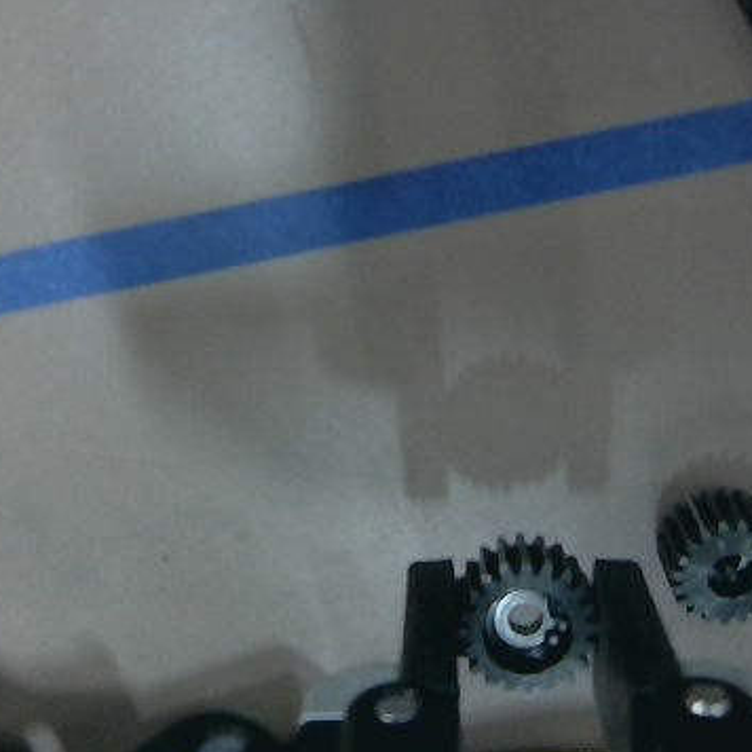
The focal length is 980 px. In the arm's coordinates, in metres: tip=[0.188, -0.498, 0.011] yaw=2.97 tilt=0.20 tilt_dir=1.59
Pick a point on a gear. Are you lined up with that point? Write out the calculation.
Gear: pixel (725, 556)
Going straight down, the gripper lands at: (523, 621)
Gap right in the image ≈ 0.037 m
Gap up in the image ≈ 0.002 m
Image right, in the arm's axes = (cos(yaw), sin(yaw)) = (cos(2.97), sin(2.97)) = (-0.985, 0.171)
Image up, in the arm's axes = (-sin(yaw), cos(yaw)) = (-0.171, -0.985)
Move = gap right · image right + gap up · image up = 0.037 · (-0.985, 0.171) + 0.002 · (-0.171, -0.985) = (-0.037, 0.004) m
Goal = tip + move = (0.188, -0.498) + (-0.037, 0.004) = (0.151, -0.494) m
Length of the move = √((-0.037)² + 0.004²) = 0.037 m
Lined up (within 0.02 m)? 0.037 ≥ 0.02, so no
